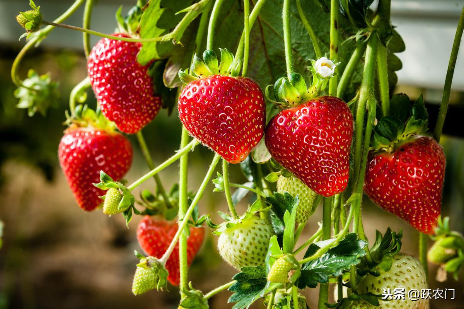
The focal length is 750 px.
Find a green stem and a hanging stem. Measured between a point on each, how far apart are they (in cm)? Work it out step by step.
Green stem: at (183, 210), depth ≈ 32.1 cm
Hanging stem: at (191, 207), depth ≈ 29.7 cm
Difference in the image plane ≈ 0.6 cm
Depth difference = 32.1 − 29.7 = 2.4 cm
Distance = √(difference in the image plane² + depth difference²) = √(0.6² + 2.4²) = 2.5 cm
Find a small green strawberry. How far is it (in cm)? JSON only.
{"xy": [301, 194], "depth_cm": 30.7}
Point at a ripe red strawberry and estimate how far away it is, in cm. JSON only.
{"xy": [122, 84], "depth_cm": 35.7}
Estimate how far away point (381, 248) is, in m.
0.296
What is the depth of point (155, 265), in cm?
29.2
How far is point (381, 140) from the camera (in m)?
0.299
